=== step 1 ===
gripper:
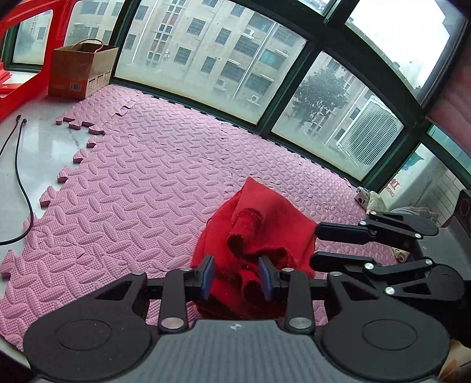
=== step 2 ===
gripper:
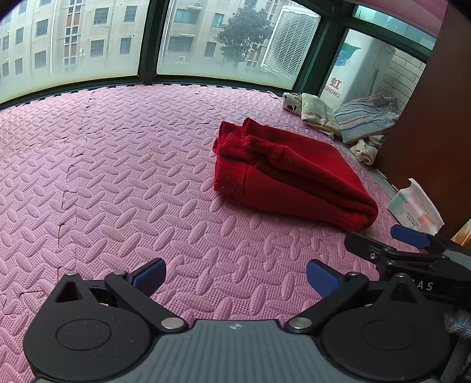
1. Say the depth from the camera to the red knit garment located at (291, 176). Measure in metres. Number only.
0.265
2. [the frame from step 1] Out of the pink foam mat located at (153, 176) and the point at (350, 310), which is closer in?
point at (350, 310)
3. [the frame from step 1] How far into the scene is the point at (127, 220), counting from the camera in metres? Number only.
0.269
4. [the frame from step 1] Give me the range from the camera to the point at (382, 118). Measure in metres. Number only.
0.743
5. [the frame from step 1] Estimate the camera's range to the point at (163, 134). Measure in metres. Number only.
0.468
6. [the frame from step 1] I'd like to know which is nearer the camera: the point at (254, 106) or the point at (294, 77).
point at (294, 77)
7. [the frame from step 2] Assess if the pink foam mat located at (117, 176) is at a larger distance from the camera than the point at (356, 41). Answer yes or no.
No.
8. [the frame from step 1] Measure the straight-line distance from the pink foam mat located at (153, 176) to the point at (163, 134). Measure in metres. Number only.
0.166
